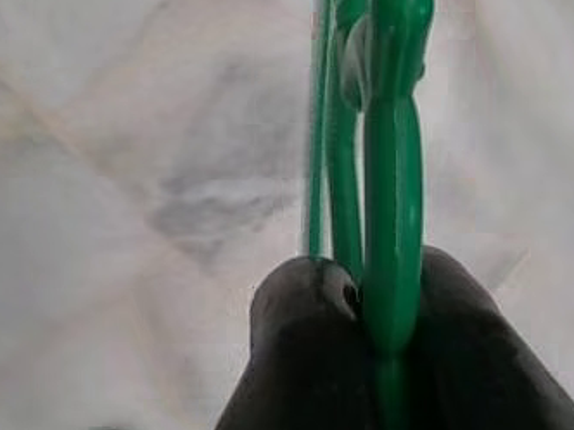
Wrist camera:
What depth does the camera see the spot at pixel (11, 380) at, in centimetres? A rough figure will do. 62 cm
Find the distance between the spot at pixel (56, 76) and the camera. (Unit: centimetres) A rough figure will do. 67 cm
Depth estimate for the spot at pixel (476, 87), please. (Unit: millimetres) 734 mm
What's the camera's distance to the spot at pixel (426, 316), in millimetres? 69 mm
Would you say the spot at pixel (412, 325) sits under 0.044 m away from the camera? no
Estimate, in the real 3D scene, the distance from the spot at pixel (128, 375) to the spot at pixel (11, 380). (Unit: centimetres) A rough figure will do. 11 cm
